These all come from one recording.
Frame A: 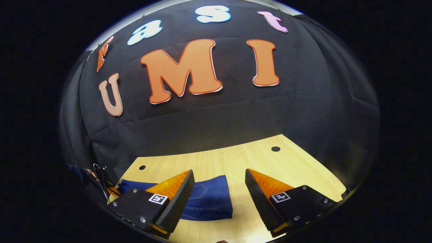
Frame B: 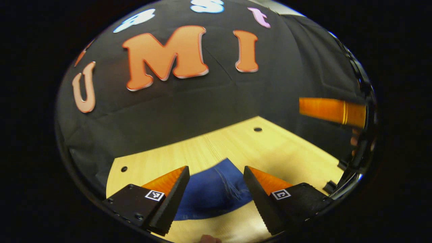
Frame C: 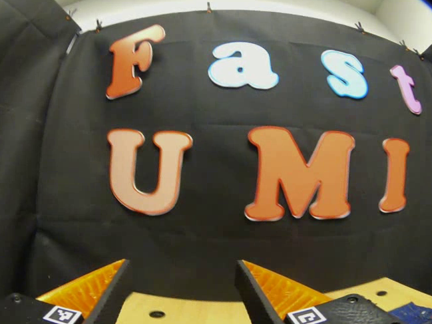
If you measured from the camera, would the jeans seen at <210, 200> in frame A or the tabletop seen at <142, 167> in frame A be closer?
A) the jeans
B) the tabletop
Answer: A
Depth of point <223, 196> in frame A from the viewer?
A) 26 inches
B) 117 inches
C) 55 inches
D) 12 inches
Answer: D
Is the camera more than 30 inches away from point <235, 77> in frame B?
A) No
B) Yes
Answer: A
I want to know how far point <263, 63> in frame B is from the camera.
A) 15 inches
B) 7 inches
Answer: A
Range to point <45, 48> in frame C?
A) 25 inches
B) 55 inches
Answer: A
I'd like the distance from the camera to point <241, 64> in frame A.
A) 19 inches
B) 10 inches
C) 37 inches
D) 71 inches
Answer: A
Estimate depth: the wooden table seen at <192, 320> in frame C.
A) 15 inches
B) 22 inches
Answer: B
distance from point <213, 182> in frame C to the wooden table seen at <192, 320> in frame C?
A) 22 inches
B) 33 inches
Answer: A
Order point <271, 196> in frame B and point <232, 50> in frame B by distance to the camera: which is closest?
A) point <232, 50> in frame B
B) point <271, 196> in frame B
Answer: B
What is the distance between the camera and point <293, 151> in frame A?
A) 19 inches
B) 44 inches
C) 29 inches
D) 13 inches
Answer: A
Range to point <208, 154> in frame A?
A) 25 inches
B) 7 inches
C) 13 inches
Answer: A
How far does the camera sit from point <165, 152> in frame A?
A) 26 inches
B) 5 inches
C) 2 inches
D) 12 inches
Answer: A
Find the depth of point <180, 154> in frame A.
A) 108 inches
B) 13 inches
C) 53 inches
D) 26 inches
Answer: D
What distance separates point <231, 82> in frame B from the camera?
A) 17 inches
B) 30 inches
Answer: A
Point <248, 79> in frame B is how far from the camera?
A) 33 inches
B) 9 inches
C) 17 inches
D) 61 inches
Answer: C
